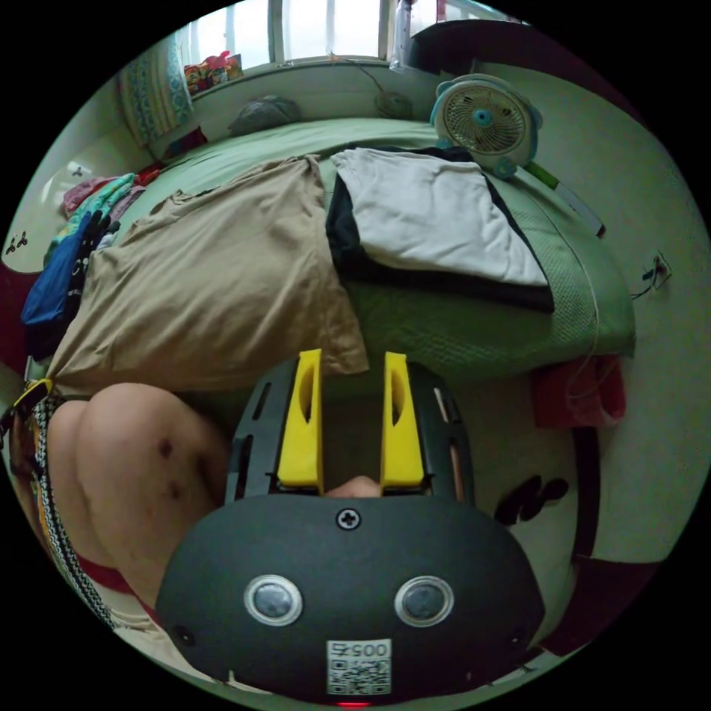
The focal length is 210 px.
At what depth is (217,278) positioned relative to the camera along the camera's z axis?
216 millimetres

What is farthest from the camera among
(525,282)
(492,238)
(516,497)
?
(516,497)

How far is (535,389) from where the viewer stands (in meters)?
0.663

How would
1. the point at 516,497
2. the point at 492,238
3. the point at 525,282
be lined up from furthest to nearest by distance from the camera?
the point at 516,497, the point at 492,238, the point at 525,282

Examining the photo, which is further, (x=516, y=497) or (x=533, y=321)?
(x=516, y=497)

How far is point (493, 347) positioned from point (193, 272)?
399 millimetres

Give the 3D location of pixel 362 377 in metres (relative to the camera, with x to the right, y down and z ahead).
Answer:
(0.008, 0.023, 0.226)

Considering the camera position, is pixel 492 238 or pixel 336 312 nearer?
pixel 336 312

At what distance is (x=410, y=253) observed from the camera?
18.3cm

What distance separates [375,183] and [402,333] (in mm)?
218

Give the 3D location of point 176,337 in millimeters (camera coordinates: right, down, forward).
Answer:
(-212, -23, 196)

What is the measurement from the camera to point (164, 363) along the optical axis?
0.198 meters

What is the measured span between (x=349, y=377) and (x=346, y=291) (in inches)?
3.53

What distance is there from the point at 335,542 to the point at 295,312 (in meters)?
0.195

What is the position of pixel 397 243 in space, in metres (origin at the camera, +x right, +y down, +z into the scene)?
(0.040, -0.107, 0.183)

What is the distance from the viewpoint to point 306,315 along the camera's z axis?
0.204m

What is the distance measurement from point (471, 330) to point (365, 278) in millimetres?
130

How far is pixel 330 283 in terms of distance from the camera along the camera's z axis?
0.201m

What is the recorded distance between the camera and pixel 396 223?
0.197 metres

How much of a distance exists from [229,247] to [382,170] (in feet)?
0.857

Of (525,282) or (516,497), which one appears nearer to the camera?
(525,282)

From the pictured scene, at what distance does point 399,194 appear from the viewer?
229 millimetres

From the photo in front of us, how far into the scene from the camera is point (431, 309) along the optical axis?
20.7 cm
